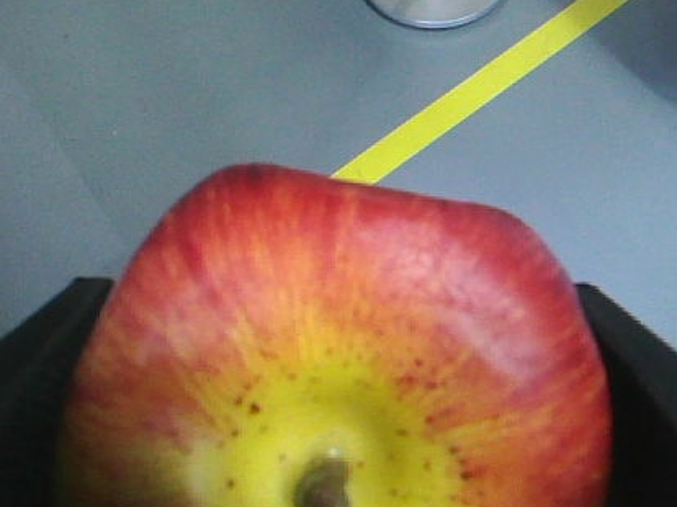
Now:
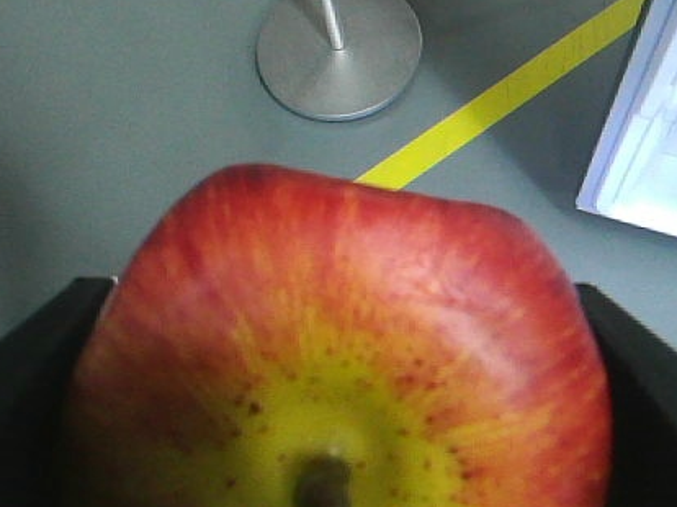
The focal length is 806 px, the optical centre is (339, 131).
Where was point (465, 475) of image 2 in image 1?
moved
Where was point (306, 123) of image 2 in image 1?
[411, 32]
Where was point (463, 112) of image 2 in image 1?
[562, 16]
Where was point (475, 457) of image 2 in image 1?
moved
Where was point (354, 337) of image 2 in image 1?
moved
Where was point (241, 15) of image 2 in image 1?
out of view
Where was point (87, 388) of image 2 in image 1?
on the gripper
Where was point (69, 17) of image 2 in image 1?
out of view
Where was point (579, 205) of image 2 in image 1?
out of view
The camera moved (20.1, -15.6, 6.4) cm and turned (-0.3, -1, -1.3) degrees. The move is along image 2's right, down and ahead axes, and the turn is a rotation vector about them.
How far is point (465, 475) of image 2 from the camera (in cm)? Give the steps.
Same point in image 1: it moved, so can't triangulate
Depth: about 8.7 cm
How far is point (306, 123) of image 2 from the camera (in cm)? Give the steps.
Same point in image 1: (411, 32)
Lens distortion: small
Without the rotation = (411, 32) rotated by (0.3, 1, 1.3) degrees = (428, 29)
Disparity in x = 428 - 306 = 122 px
Pixels from centre = 428 - 339 = 89 px
Depth = (focal length * move right - pixels from centre * move ahead) / disparity = (806 * 20.1 - 89 * 6.4) / 122 = (16200.6 - 569.6) / 122 = 15631 / 122 = 128.1 cm
